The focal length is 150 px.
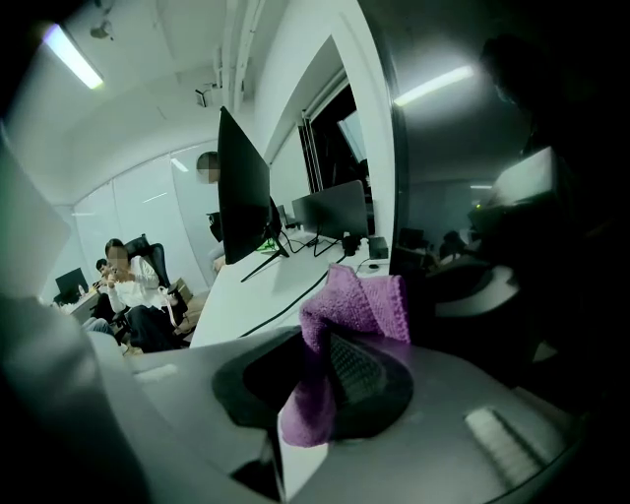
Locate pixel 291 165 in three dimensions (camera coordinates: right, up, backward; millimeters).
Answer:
(-252, 983, -1555)

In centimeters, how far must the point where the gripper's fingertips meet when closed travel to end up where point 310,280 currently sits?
32.7

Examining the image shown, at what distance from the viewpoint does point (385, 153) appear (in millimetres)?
434

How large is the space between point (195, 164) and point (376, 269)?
3014 mm

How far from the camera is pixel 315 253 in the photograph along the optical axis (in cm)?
63.9

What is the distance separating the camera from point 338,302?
9.2 centimetres

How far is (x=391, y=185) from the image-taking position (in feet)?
1.527

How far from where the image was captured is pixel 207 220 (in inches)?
85.64

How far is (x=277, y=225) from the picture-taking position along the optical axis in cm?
110.3

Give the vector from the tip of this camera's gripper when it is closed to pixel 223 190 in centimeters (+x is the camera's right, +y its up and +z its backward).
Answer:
(-18.8, 18.7, -17.6)

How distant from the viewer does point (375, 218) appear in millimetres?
573

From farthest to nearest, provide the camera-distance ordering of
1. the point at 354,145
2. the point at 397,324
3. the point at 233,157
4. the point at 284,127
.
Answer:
the point at 284,127
the point at 354,145
the point at 233,157
the point at 397,324

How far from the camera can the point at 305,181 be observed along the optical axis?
1.364m

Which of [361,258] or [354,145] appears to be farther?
[354,145]

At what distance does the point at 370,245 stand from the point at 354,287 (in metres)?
0.357

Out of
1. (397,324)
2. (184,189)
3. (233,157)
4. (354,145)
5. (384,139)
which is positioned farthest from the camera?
(184,189)

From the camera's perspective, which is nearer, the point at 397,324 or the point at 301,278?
the point at 397,324

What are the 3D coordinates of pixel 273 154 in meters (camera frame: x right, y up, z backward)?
(-0.598, 1.439, -1.923)

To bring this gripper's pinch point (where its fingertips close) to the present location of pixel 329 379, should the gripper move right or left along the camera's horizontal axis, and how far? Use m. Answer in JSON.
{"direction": "right", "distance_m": 0.019}

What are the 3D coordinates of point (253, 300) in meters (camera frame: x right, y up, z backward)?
(-0.164, -0.132, -0.379)

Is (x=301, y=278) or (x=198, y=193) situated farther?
(x=198, y=193)

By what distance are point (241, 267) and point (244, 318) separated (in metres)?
0.404

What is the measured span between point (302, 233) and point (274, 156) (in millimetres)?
1671

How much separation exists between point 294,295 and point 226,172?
0.338 metres

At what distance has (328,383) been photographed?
0.301ft

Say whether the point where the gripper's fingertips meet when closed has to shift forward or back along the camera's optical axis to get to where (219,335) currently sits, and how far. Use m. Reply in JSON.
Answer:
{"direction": "forward", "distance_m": 0.157}

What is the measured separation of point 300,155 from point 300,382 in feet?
5.270
